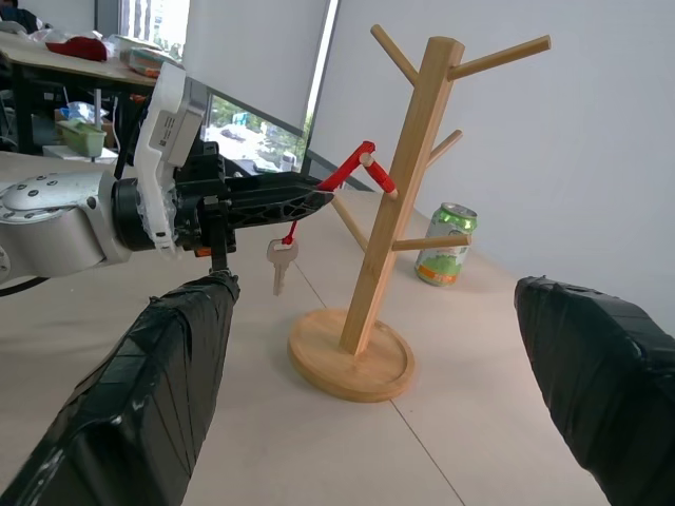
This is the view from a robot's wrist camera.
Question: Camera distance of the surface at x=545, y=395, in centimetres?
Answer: 8.7 centimetres

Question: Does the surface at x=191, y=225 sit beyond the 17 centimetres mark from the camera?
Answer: yep

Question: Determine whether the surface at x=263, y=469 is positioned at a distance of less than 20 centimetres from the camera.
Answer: nope

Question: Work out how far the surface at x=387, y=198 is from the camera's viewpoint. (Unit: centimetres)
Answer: 33.1 centimetres

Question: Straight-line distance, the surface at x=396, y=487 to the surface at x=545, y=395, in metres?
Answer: 0.229 metres

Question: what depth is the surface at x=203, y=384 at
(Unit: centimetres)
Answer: 8.0 centimetres

